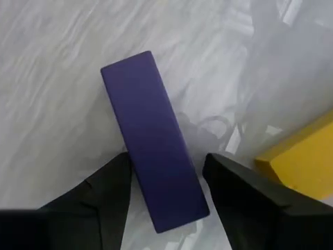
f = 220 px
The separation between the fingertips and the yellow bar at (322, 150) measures 6.3 cm.
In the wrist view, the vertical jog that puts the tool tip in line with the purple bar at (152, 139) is 2.0 cm up.
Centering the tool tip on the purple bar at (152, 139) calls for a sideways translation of 0.7 cm to the left.
